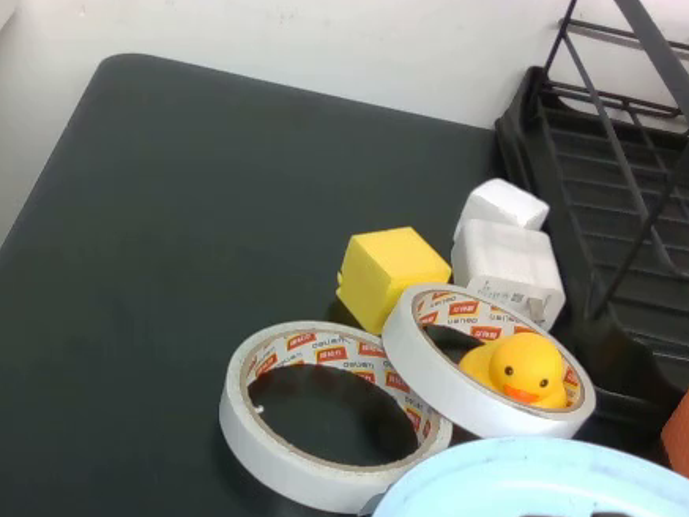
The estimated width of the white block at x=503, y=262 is 0.06 m.
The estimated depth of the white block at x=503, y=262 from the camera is 0.48 m.
